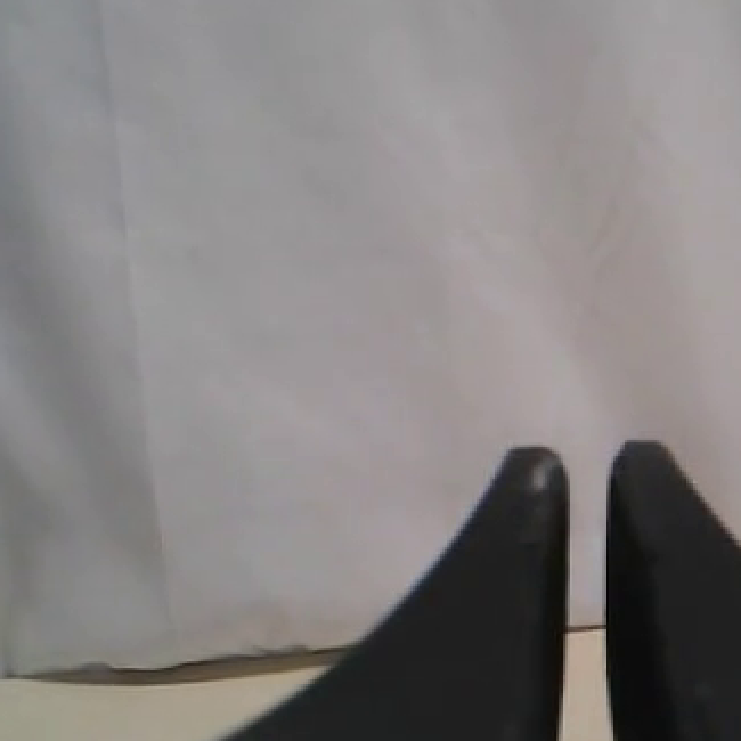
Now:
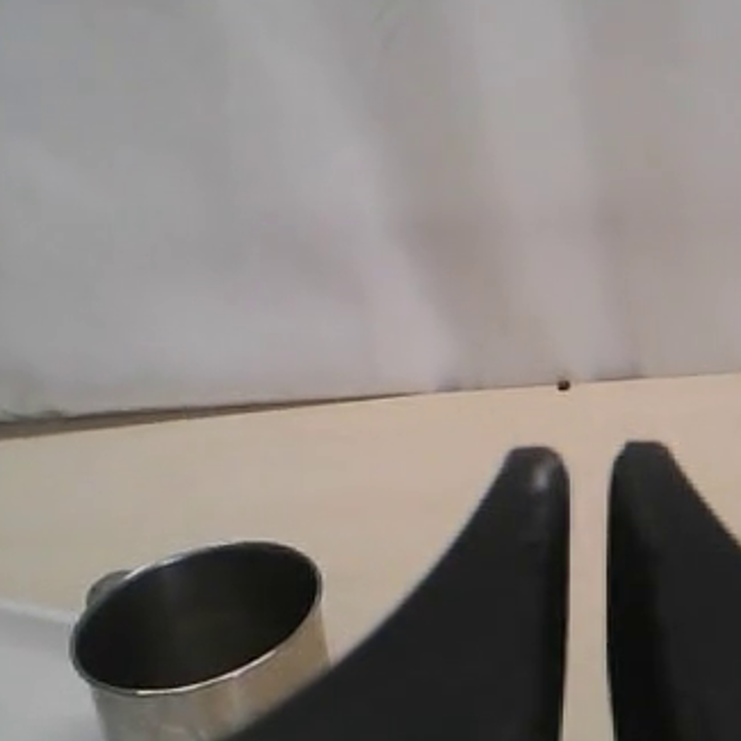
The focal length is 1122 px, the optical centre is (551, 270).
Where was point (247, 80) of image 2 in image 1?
[471, 320]
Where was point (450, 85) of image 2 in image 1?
[661, 311]
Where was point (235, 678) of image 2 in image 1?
out of view
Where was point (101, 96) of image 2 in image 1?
[342, 343]
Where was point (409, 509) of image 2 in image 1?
out of view
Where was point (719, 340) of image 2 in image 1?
out of view
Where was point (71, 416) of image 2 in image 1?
[314, 649]
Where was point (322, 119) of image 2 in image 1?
[541, 351]
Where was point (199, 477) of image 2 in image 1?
hidden
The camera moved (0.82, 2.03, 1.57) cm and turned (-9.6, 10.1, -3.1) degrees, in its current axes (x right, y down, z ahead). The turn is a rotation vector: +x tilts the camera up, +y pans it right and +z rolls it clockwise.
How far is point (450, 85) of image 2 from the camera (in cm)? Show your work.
In image 1: (661, 311)
Lens distortion: small
Without the rotation = (661, 311) rotated by (9.6, -10.1, 3.1) degrees = (465, 122)
Parallax in y = 122 - 85 = 37 px
Pixels from centre = 122 - 270 = -148 px
Depth = (focal length × move down - pixels from centre × move ahead) / parallax = (1122 × 2.03 - (-148) × 1.57) / 37 = (2277.66 - (-232.36)) / 37 = 2510.02 / 37 = 67.8 cm
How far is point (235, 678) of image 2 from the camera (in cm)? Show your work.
In image 1: out of view, so can't triangulate
Depth ≈ 35.2 cm
